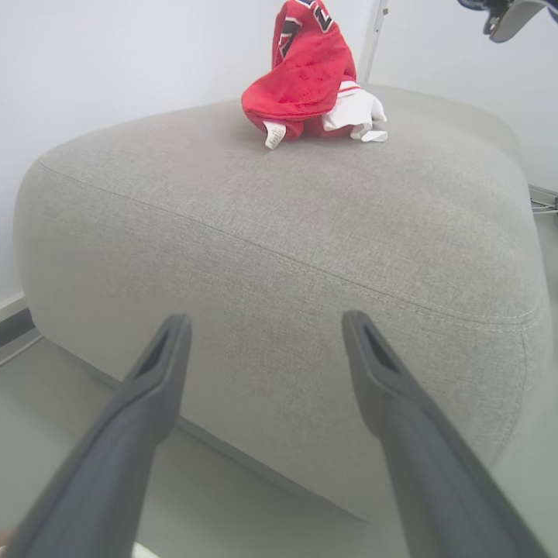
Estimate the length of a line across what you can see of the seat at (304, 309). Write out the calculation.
True span ≈ 50.2 cm
Endpoints: (65, 349), (544, 270)
Span in pixels = √((544 - 65)² + (349 - 270)²) = 485 px
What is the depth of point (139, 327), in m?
0.366
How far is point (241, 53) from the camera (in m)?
0.875
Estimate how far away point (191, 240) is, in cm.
31.5
